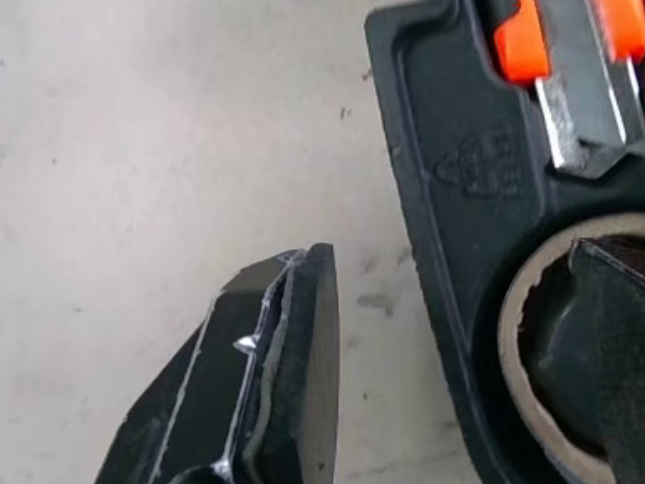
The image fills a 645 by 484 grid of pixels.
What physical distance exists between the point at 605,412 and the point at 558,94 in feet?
0.171

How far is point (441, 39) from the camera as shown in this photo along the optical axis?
0.369ft

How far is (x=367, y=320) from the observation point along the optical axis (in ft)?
0.446

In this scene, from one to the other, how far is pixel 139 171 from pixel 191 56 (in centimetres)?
2.9

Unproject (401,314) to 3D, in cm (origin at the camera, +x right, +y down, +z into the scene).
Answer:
(1.6, 1.5, 13.4)

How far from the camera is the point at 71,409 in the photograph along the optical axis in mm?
154

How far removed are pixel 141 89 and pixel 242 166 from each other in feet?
0.103

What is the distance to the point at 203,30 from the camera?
5.95 inches

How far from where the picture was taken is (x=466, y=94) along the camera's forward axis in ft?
0.367

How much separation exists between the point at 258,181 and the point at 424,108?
0.151ft

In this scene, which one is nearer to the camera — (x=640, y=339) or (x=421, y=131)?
(x=640, y=339)

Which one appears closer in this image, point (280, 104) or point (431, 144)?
point (431, 144)

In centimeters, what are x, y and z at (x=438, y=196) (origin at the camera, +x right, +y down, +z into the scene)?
(2.0, -0.8, 11.3)

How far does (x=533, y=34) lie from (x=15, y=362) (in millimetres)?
132

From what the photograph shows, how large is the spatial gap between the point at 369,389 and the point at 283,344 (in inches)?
2.61

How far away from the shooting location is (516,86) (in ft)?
0.361

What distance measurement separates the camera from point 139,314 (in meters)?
0.151

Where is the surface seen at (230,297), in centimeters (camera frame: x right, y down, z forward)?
(-1.1, 0.6, 7.9)

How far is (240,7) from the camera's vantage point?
0.149m

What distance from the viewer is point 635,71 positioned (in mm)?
109

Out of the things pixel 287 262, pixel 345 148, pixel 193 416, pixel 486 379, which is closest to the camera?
pixel 193 416

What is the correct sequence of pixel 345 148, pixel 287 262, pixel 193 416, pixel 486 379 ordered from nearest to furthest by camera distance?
pixel 193 416 → pixel 287 262 → pixel 486 379 → pixel 345 148

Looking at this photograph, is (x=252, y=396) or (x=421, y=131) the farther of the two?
(x=421, y=131)
